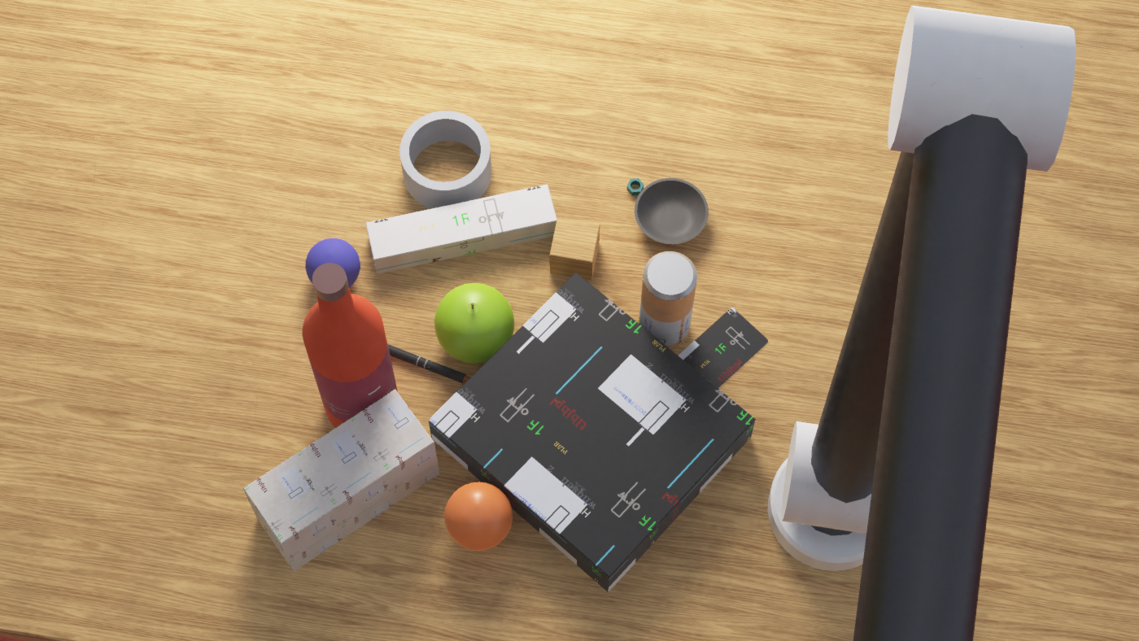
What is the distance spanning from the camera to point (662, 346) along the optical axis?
1.950m

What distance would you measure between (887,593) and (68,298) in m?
1.120

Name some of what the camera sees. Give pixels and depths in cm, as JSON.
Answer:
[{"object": "bowl", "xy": [671, 211], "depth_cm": 206.7}]

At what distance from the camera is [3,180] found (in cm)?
208.4

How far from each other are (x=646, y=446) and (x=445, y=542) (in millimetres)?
221

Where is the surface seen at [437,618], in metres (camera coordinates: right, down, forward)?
(-0.129, 0.291, 1.892)

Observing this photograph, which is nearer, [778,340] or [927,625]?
[927,625]

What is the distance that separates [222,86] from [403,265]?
11.94 inches

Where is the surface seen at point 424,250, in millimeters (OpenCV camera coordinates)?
(-151, -72, 2017)

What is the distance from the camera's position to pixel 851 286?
2036 millimetres

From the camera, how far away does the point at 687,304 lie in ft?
6.280

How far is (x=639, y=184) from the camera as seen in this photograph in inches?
81.87

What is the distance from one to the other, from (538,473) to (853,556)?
1.041ft

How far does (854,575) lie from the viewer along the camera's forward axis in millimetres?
1910

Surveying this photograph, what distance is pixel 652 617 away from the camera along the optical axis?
74.52 inches

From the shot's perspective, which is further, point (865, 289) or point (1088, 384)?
point (1088, 384)

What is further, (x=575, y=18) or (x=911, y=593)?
(x=575, y=18)

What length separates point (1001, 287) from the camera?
1.227 meters
